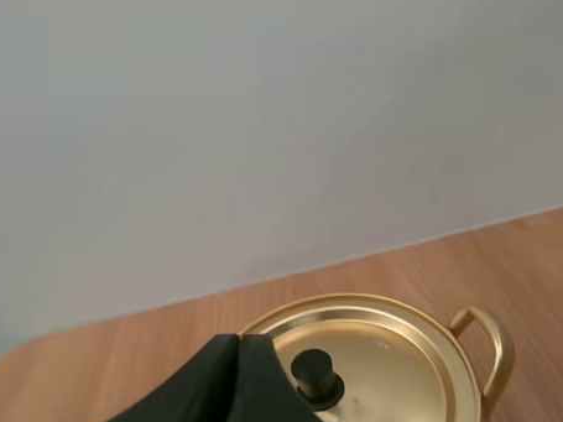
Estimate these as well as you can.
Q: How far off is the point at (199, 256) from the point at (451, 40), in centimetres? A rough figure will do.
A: 29 centimetres
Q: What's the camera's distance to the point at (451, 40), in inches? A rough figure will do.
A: 14 inches
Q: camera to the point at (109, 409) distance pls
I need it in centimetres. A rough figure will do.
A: 39 centimetres
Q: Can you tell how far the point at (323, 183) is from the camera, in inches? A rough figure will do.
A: 17 inches
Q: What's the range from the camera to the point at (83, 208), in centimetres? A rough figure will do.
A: 42 centimetres
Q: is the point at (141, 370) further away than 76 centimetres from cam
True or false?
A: false
